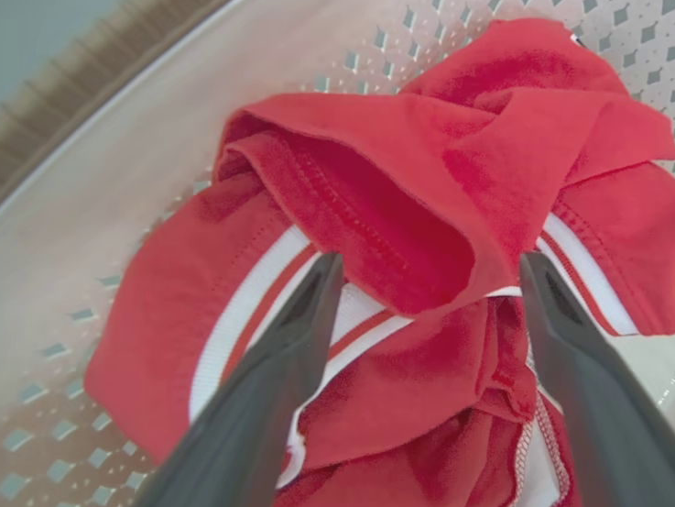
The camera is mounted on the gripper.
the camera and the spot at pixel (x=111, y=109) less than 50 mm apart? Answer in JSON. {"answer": false}
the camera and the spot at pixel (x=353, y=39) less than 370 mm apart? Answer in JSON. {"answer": true}
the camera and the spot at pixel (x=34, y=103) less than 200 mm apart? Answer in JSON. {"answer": true}
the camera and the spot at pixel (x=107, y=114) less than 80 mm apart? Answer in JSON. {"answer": false}
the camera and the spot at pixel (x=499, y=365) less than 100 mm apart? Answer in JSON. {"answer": false}
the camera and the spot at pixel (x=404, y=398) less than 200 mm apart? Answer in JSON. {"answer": true}
